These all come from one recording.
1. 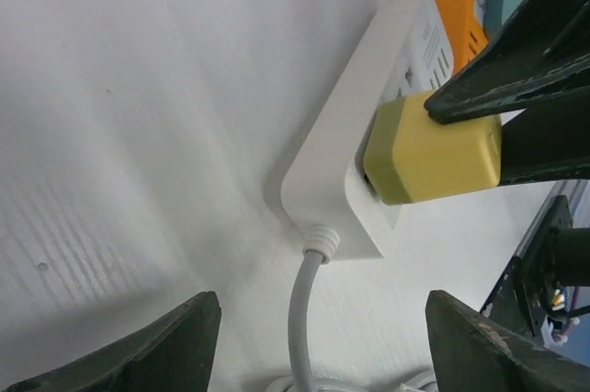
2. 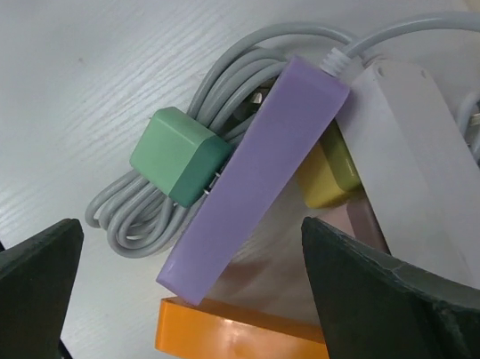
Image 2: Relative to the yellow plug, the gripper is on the left.
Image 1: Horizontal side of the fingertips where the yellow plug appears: right
